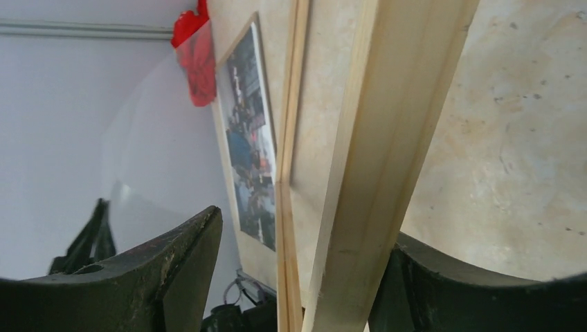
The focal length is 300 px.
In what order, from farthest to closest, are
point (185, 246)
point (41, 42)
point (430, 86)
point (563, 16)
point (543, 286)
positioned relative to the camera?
point (41, 42)
point (563, 16)
point (185, 246)
point (430, 86)
point (543, 286)

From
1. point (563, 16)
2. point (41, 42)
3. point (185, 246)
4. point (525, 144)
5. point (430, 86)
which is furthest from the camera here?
point (41, 42)

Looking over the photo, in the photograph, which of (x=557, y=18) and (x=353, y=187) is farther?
(x=557, y=18)

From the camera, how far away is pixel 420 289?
0.070 metres

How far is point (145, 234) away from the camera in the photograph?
805 millimetres

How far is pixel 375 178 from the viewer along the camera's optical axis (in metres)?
0.076

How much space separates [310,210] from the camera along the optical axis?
418mm

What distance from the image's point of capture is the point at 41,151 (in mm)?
729

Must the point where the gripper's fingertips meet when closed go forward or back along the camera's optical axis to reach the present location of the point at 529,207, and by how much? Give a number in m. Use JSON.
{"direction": "forward", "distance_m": 0.025}

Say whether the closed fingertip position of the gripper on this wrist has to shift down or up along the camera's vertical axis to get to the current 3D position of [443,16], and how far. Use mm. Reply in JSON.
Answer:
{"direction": "up", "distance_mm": 51}

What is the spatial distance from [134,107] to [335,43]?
71.8cm

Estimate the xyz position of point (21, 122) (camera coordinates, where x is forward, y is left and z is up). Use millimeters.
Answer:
(721, 664, 112)

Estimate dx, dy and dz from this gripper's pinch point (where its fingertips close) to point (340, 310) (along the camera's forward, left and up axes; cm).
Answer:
(-5.2, -1.9, -2.6)

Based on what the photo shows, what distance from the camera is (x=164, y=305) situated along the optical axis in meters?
0.080

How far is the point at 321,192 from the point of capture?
0.383 m

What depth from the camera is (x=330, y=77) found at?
33.2 cm

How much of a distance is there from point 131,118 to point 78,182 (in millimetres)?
212

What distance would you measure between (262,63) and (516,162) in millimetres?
394

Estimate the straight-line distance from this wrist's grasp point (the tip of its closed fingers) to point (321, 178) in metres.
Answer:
0.232

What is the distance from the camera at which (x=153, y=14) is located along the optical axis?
0.819m

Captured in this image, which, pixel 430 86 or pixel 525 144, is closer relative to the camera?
pixel 430 86

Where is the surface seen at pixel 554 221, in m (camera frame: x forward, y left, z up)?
(0.165, -0.145, -0.030)

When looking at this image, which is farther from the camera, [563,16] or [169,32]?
[169,32]

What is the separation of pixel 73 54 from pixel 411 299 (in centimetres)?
100.2

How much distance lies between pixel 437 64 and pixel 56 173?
0.917 metres

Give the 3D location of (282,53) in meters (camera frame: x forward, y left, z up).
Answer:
(0.427, 0.017, 0.164)

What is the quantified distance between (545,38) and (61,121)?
3.101 ft
